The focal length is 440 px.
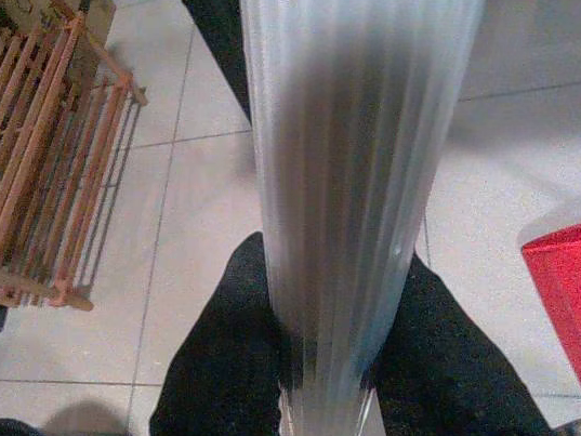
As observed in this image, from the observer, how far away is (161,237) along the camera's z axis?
0.929 m

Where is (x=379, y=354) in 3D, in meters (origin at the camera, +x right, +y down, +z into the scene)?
(0.015, 0.023, 0.072)

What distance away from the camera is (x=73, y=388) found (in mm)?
851

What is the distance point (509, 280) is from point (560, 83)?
1.319ft

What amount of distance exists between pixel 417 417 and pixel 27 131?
3.159 ft

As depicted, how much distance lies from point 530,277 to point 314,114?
0.756 meters

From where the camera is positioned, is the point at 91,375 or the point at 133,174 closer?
the point at 91,375

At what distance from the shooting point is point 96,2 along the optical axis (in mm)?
1240

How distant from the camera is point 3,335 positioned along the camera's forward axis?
95.3 centimetres

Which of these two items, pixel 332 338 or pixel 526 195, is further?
pixel 526 195

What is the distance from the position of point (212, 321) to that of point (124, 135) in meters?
1.120

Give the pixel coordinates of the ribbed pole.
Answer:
(356, 159)

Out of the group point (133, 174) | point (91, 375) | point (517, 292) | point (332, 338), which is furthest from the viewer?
point (133, 174)

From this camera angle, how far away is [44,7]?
1043mm

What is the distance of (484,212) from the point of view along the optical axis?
0.762 metres

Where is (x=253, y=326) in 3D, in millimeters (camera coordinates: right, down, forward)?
(-6, 17, 66)

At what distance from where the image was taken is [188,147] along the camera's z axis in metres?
1.005

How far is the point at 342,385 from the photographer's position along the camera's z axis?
0.239ft
